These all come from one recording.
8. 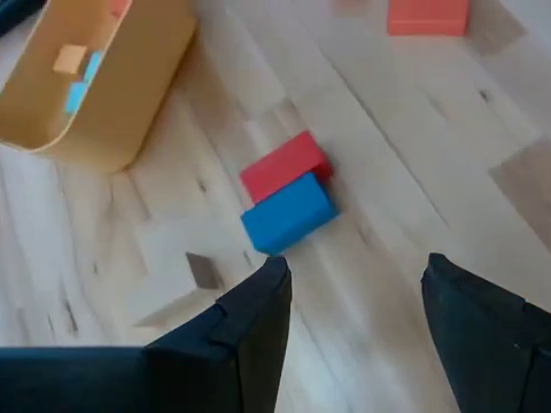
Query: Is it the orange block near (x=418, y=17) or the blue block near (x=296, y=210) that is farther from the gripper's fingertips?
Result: The orange block.
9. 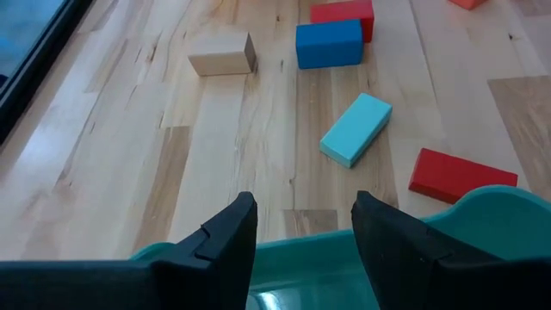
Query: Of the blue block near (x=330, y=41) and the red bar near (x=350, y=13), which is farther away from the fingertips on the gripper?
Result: The red bar.
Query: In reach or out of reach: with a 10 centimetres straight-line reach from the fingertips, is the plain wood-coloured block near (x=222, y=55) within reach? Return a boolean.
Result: False
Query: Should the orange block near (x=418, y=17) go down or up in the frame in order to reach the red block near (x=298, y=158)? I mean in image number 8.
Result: Down.
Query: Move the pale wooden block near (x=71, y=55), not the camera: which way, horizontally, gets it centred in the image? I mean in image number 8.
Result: Right.
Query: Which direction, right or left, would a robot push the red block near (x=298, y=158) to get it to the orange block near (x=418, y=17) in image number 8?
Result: Right.
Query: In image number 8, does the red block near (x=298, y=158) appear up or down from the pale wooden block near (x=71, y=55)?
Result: Down.
